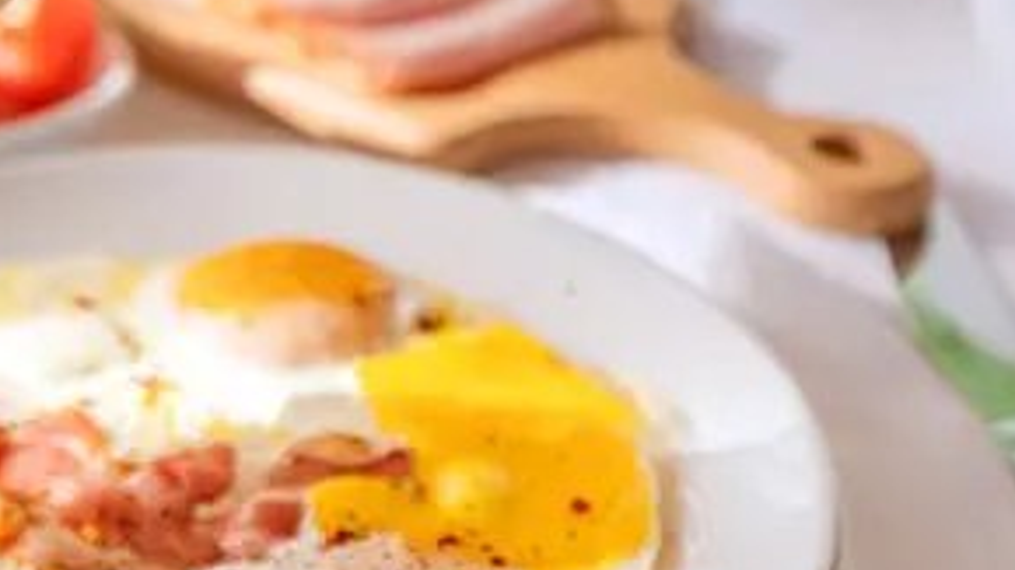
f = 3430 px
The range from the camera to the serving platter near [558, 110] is 1086 mm.
